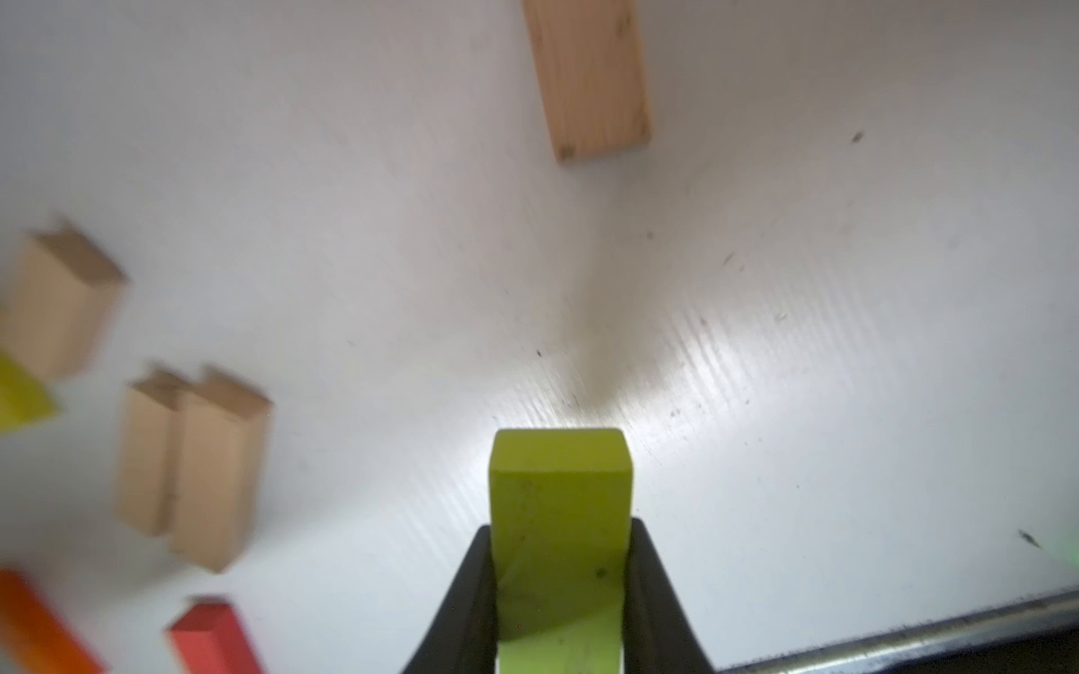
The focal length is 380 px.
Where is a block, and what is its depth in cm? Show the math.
Pixel: (586, 40)
Opposite edges: (539, 81), (641, 61)
Span in pixels = sqrt((641 - 539)^2 + (81 - 61)^2) = 104 px
Actual span ≈ 2.8 cm
Depth = focal length * actual span / span in pixels = 380 * 2.8 / 104 = 10.2 cm
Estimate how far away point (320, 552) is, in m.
0.182
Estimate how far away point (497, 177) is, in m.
0.127
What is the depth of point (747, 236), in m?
0.123
